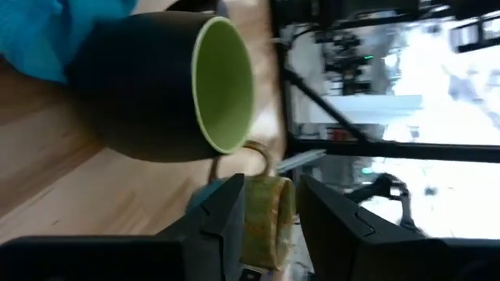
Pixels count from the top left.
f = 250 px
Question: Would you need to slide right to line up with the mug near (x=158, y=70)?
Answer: No.

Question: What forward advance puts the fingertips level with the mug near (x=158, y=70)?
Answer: That'd be 44 millimeters.

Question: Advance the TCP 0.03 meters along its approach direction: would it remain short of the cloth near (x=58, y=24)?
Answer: Yes.

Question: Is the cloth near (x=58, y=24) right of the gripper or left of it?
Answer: It's left for the cloth near (x=58, y=24).

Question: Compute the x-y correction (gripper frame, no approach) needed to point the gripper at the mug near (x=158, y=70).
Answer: Move the gripper 60 millimeters to the left and 45 millimeters up.

